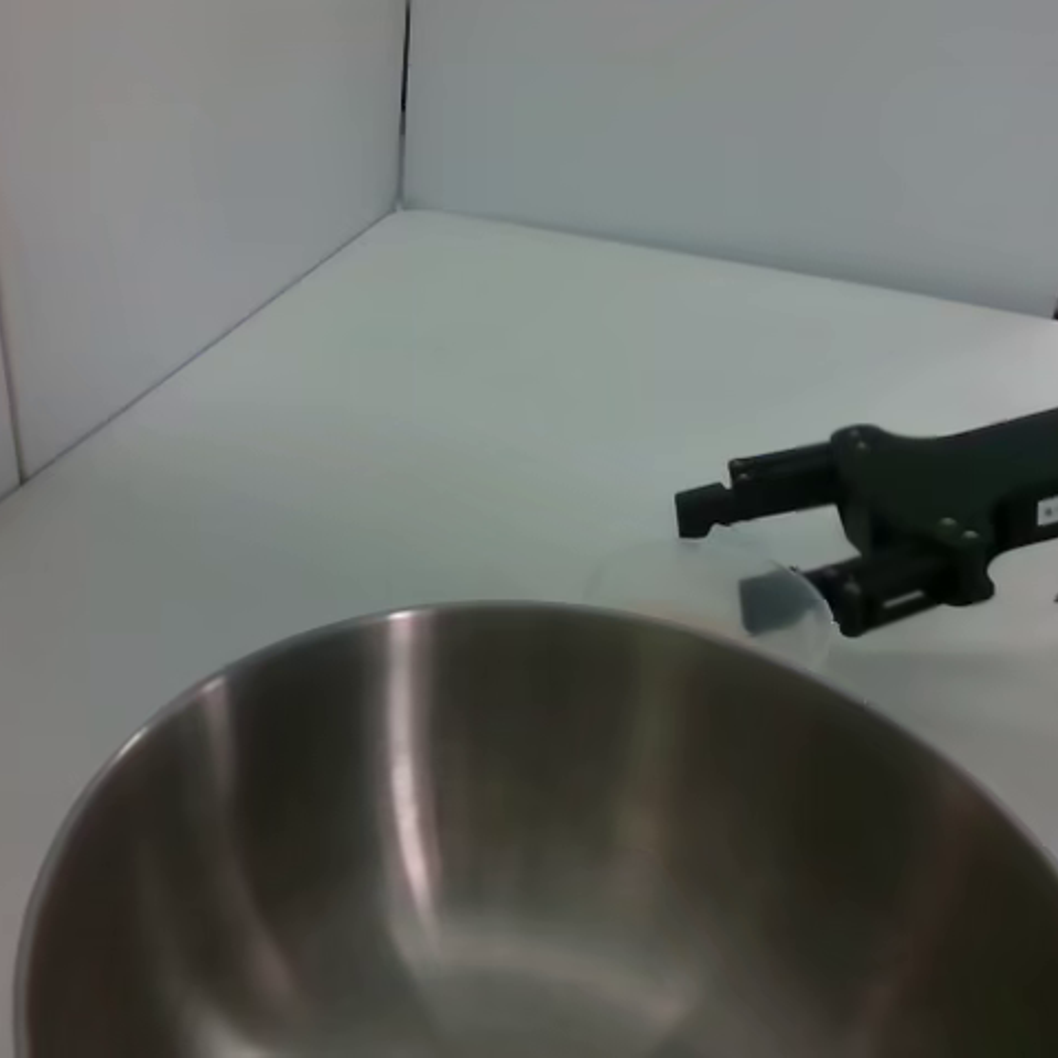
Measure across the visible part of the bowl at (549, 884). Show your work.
Real span ≈ 21.9 cm
Edges: (62, 830), (1023, 830)
Span in pixels = 1023 - 62 = 961 px
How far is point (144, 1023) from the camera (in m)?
0.311
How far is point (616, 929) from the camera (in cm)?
37.8
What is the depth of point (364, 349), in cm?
70.4
